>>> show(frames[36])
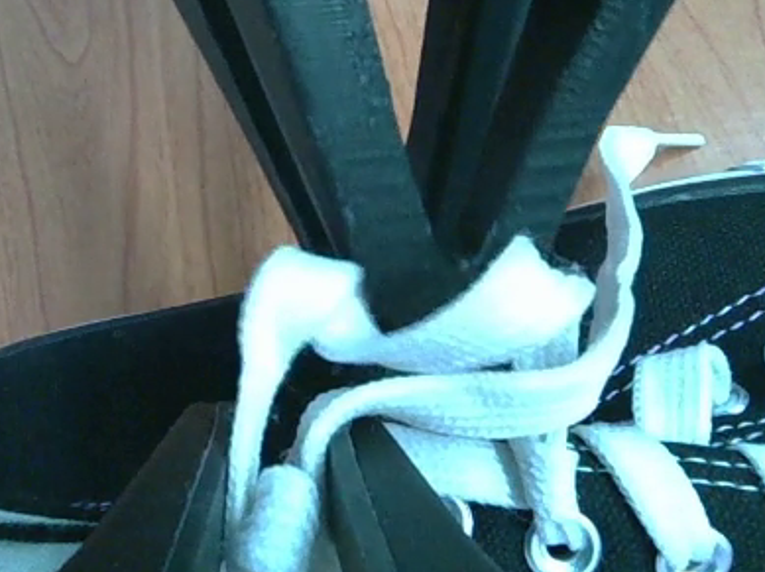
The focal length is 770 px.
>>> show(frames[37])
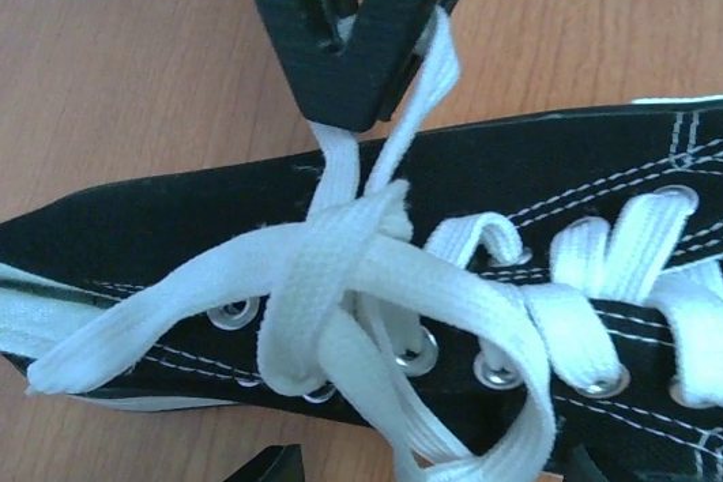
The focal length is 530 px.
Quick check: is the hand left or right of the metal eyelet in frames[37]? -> right
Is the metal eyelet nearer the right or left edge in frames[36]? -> right
